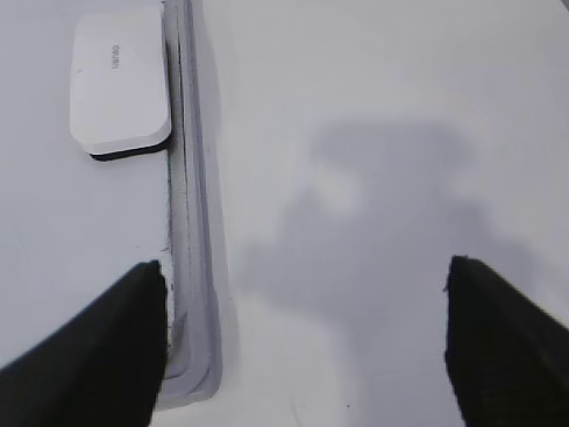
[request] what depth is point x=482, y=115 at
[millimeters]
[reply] 390
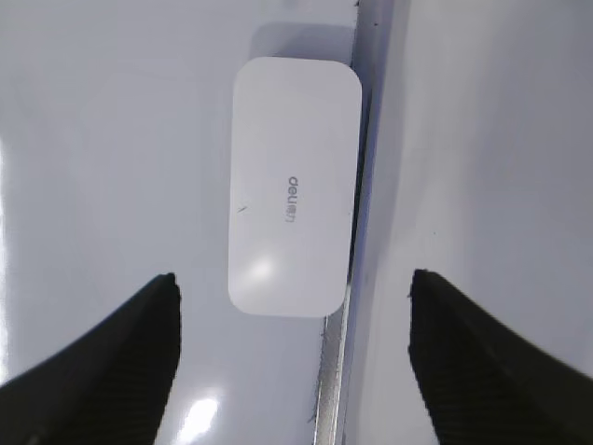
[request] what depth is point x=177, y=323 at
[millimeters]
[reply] 117
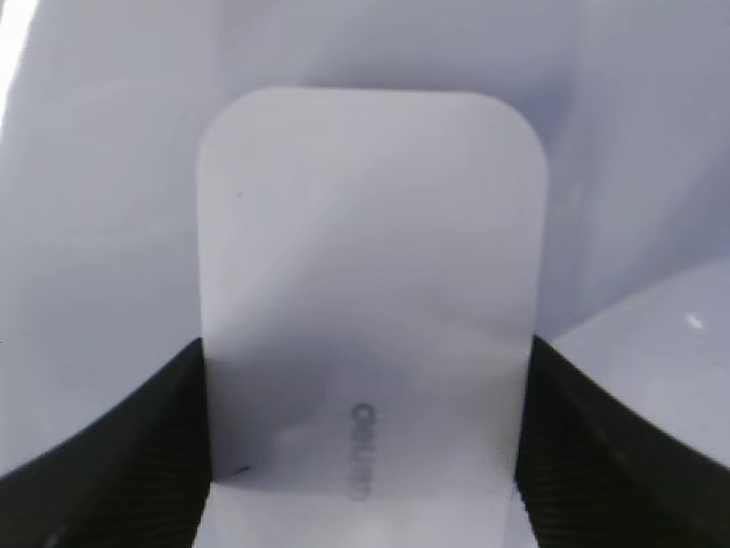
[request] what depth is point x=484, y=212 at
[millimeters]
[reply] 96
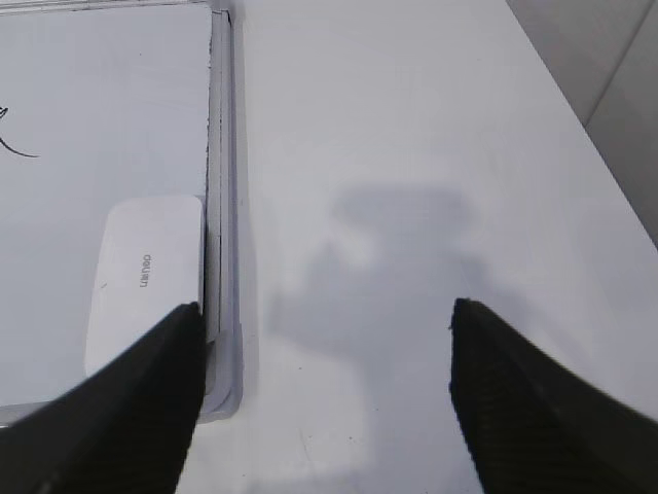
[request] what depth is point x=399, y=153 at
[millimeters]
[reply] 421
